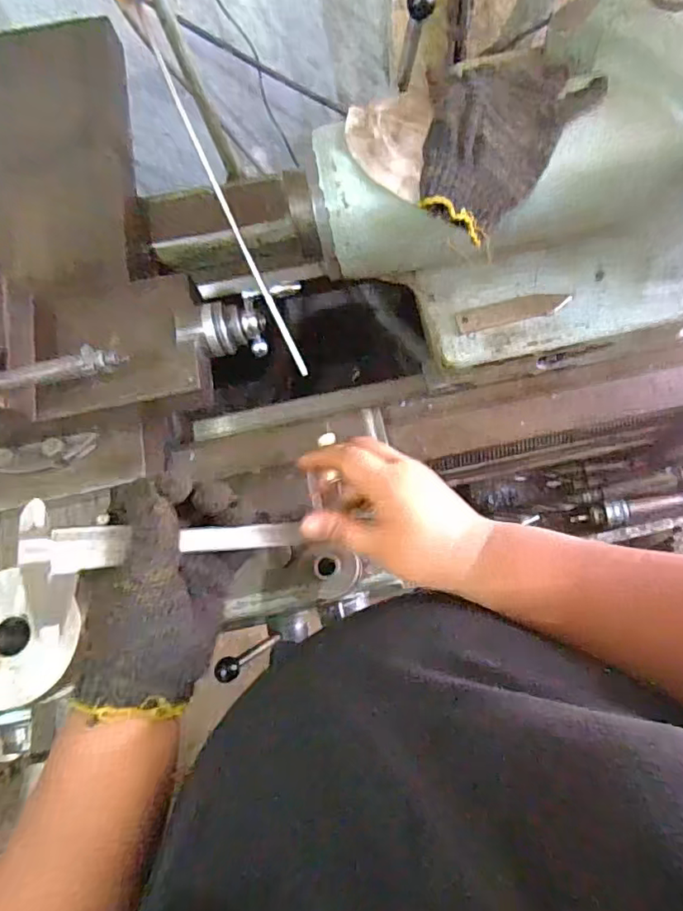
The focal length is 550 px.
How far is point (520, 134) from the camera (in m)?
0.456
